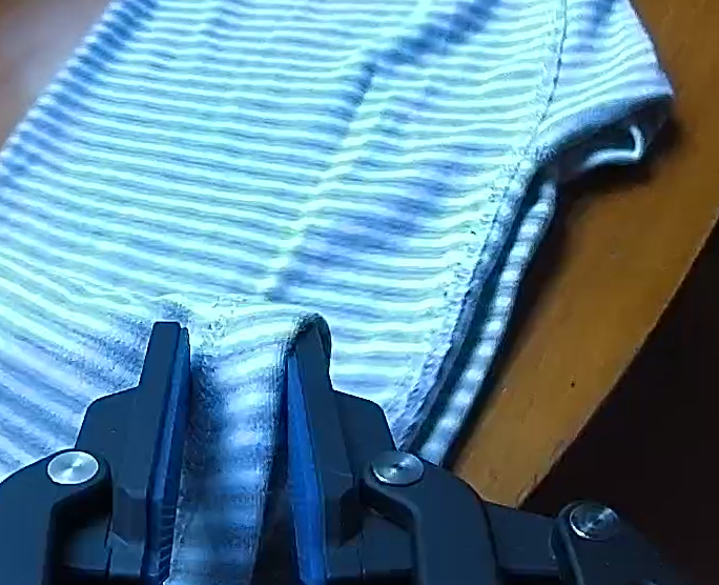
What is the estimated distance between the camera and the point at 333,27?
28.5 cm

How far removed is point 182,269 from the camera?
23.5 centimetres

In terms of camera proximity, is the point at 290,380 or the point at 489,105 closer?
the point at 290,380

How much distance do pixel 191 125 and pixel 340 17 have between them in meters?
0.09

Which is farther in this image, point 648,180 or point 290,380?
point 648,180

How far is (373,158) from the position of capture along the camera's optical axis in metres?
0.24

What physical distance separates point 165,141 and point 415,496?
0.759ft

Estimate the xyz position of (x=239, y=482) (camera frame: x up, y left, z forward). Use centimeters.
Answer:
(-3.6, 2.1, 11.8)

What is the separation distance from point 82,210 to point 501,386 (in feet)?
0.62

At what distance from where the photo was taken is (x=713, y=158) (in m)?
0.23

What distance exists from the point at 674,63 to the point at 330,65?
157 mm

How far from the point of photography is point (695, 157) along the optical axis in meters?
0.23

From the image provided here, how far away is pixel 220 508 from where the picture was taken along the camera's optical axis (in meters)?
0.12

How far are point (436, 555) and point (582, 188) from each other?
7.33 inches

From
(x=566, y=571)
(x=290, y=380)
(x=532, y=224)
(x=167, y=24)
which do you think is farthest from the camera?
(x=167, y=24)

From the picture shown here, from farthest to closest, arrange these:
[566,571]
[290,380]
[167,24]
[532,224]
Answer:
[167,24] → [532,224] → [290,380] → [566,571]

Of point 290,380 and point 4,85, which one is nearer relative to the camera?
point 290,380

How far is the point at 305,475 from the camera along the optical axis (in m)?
0.09

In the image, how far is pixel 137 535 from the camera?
76mm

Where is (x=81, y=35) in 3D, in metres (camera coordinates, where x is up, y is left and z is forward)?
(0.151, 0.163, 0.337)

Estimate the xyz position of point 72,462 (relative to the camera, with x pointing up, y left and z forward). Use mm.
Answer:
(-25, 38, 81)

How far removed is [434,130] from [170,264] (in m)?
0.11

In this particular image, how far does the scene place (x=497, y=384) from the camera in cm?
20.6
